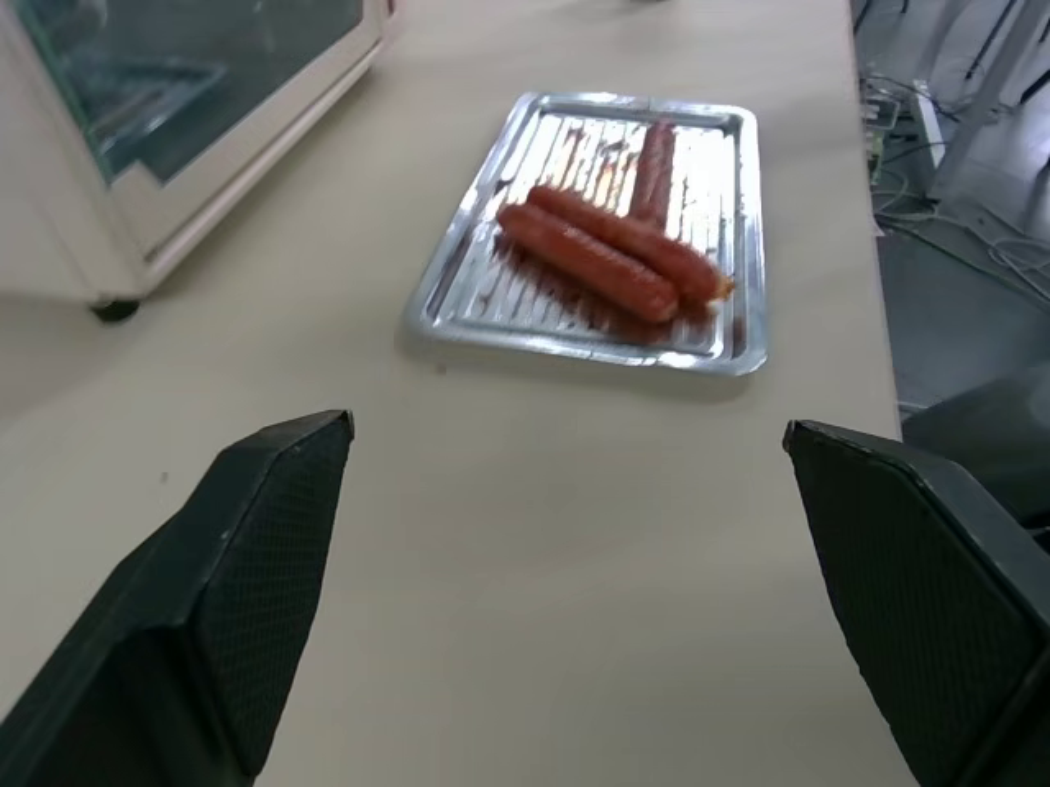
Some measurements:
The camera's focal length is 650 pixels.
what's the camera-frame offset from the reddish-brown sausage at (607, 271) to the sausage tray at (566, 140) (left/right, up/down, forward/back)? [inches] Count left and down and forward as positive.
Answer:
[0.4, -4.2, 4.6]
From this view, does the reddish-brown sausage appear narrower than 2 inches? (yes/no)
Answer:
Yes
